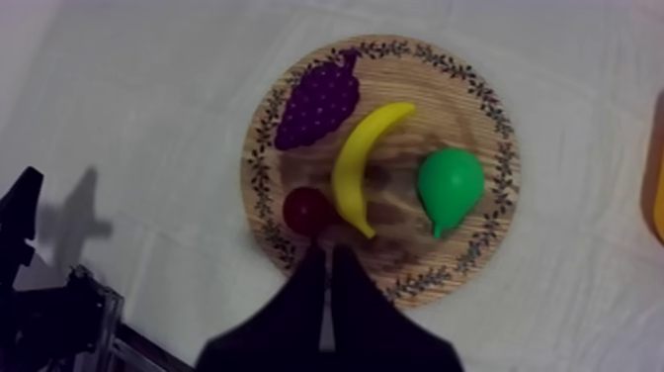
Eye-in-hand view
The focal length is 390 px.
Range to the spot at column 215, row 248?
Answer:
The camera is 42.7 centimeters from the spot at column 215, row 248.
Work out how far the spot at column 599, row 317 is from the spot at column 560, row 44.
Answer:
34.1 centimeters
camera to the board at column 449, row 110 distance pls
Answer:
40.9 centimeters from the camera.
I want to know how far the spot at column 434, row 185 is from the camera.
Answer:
It's about 35.7 centimeters away.
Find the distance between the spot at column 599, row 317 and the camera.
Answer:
The depth is 36.5 centimeters.
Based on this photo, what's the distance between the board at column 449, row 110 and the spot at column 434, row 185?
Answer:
Straight line: 10.3 centimeters.
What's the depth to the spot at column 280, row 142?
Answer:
Depth: 40.9 centimeters.
